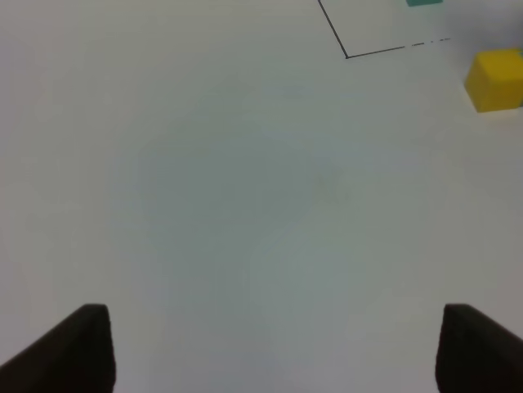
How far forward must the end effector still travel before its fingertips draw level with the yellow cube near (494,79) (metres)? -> approximately 0.370 metres
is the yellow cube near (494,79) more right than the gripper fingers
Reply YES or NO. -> YES
